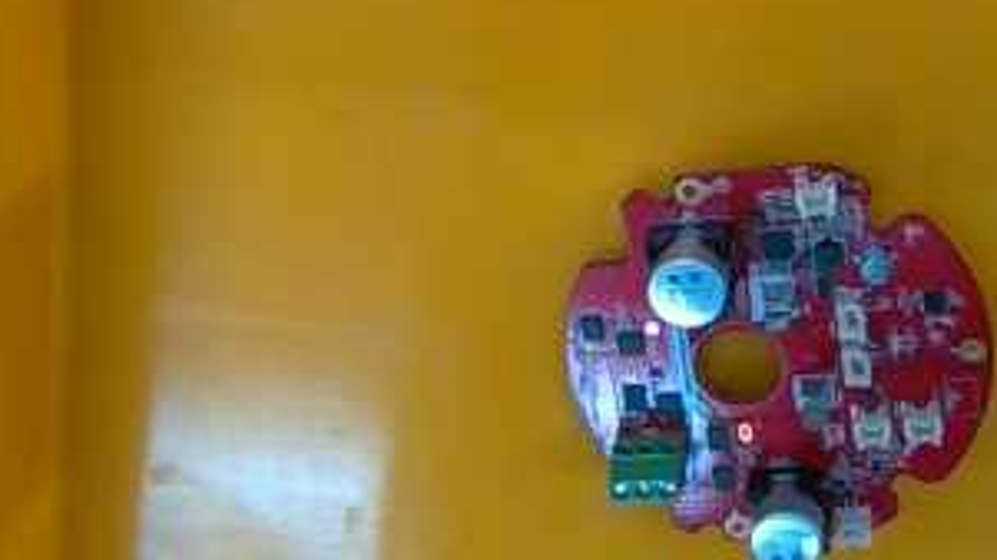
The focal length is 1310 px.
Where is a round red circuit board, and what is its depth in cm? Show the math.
Location: (780, 346)
Edges: (580, 270), (971, 443)
Size in pixels = sqrt((971 - 580)**2 + (443 - 270)**2) = 428 px
Real size ~ 9.3 cm
Distance = focal length * real size / size in pixels = 1310 * 9.3 / 428 = 28.5 cm
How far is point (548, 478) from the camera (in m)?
0.30
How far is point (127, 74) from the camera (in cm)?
26.3
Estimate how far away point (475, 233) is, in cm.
27.8
